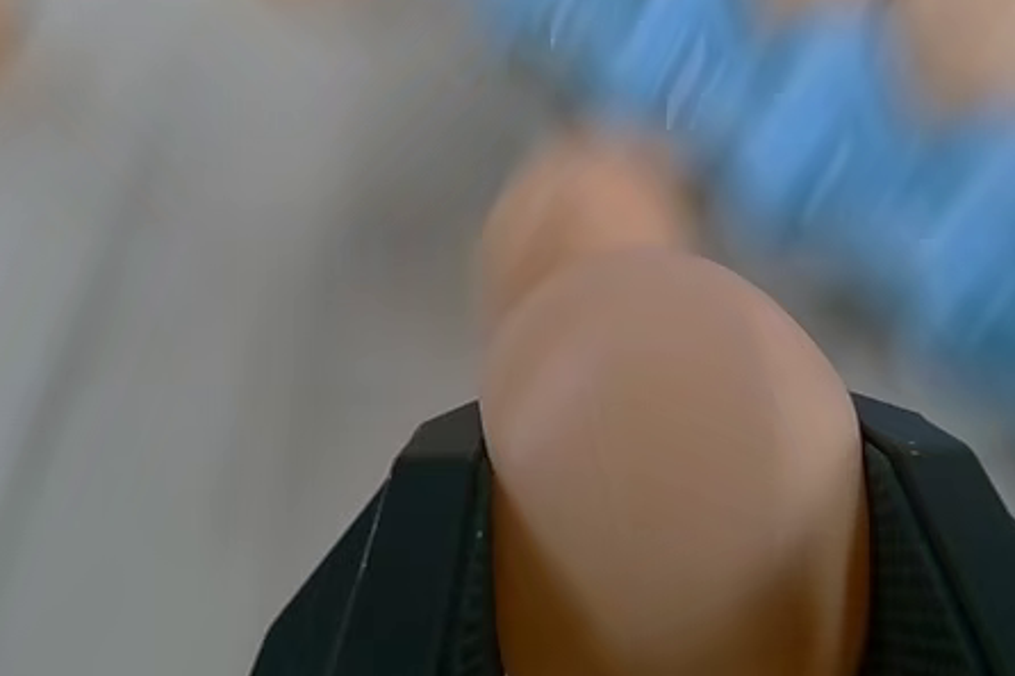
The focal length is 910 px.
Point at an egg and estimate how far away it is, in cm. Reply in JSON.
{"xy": [681, 529], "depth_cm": 7.1}
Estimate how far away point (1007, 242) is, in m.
0.177
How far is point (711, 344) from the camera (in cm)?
7.6
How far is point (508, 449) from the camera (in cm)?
7.6
